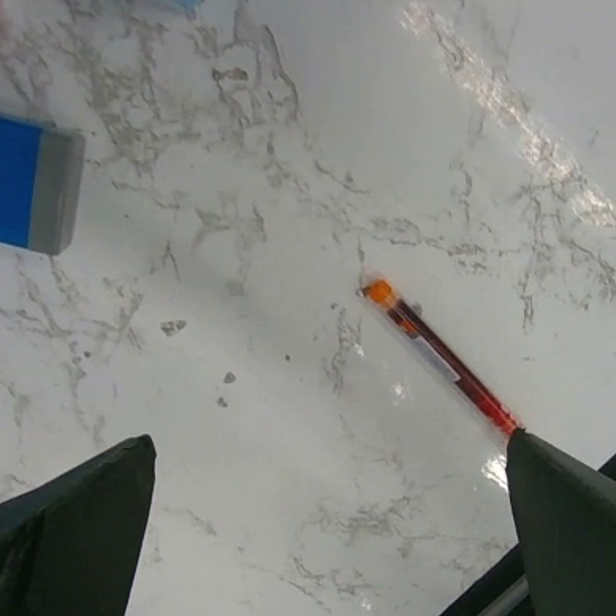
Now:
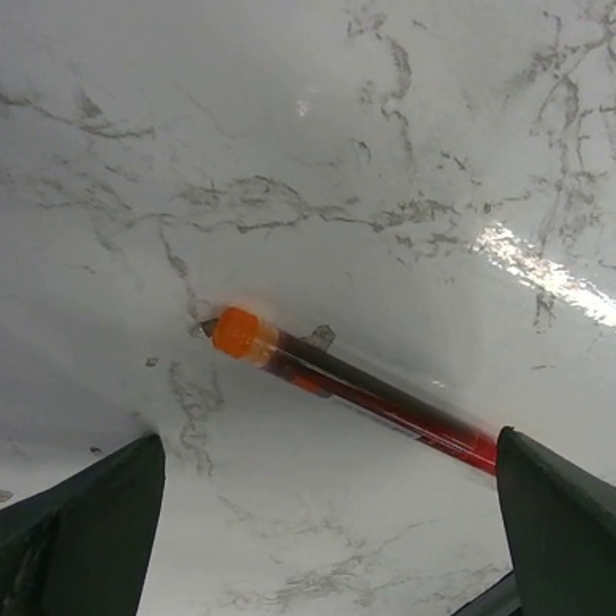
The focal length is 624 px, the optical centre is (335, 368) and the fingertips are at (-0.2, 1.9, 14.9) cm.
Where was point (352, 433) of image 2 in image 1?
[422, 381]
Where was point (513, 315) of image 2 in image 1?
[512, 319]
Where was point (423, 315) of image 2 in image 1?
[467, 308]
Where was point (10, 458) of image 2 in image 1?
[246, 352]
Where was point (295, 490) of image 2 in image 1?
[381, 421]
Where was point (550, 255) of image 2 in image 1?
[530, 286]
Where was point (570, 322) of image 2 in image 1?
[542, 331]
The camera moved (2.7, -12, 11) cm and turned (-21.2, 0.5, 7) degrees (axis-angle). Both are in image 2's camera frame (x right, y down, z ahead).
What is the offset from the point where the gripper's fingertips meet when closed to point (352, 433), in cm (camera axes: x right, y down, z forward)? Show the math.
Same point in image 1: (422, 381)
Lens distortion: small
Without the rotation = (422, 381) rotated by (21.2, -0.5, -7) degrees = (408, 130)
Parallax in y = 130 - 433 = -303 px
Pixels from centre = 130 - 368 = -238 px
Depth = (focal length * move down - pixels from centre * move ahead) / parallax = (624 * (-12) - (-238) * 11) / (-303) = (-7488 - (-2618)) / (-303) = -4870 / (-303) = 16.1 cm
Right of the camera = (x - centre x) * depth / focal length = (352 - 335) * 16.1 / 624 = 0.4 cm
Down from the camera = (y - centre y) * depth / focal length = (433 - 368) * 16.1 / 624 = 1.7 cm
From the fingertips = (right, down, depth) - fingertips = (0.4, 1.7, 16.1) - (-0.2, 1.9, 14.9) = (0.6, -0.2, 1.2) cm
Between the fingers? maybe
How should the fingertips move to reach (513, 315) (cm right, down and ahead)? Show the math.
Same point in image 1: (512, 319)
Lens distortion: small
Without the rotation = (512, 319) rotated by (21.2, -0.5, -7) degrees = (502, 44)
Parallax in y = 44 - 315 = -271 px
Pixels from centre = 44 - 368 = -324 px
Depth = (focal length * move down - pixels from centre * move ahead) / parallax = (624 * (-12) - (-324) * 11) / (-271) = (-7488 - (-3564)) / (-271) = -3924 / (-271) = 14.5 cm
Right of the camera = (x - centre x) * depth / focal length = (513 - 335) * 14.5 / 624 = 4.1 cm
Down from the camera = (y - centre y) * depth / focal length = (315 - 368) * 14.5 / 624 = -1.2 cm
From the fingertips = (right, down, depth) - fingertips = (4.1, -1.2, 14.5) - (-0.2, 1.9, 14.9) = (4.3, -3.1, -0.4) cm
Between the fingers? no
